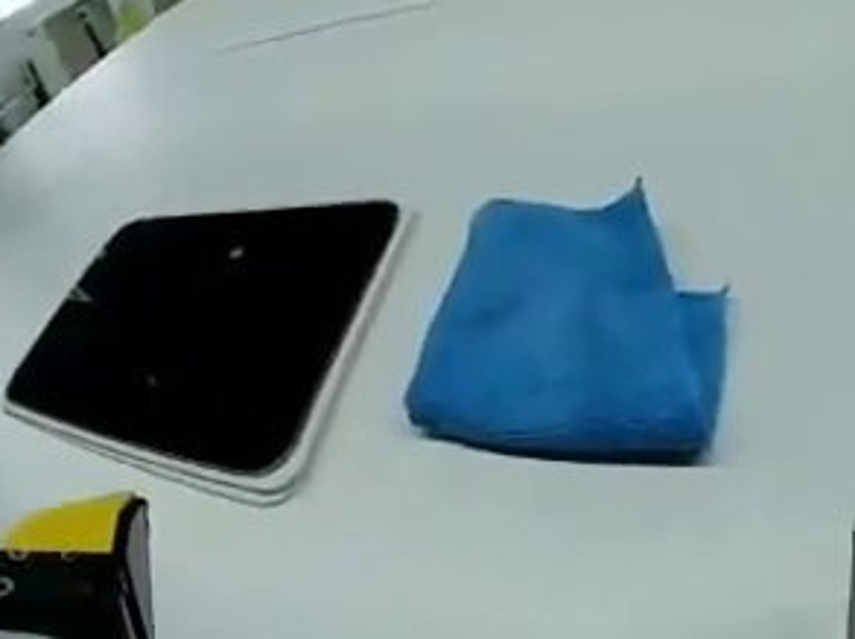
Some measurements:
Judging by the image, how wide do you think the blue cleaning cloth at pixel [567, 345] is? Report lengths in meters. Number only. 0.107
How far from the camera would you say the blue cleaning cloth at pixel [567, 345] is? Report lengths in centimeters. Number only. 20.9
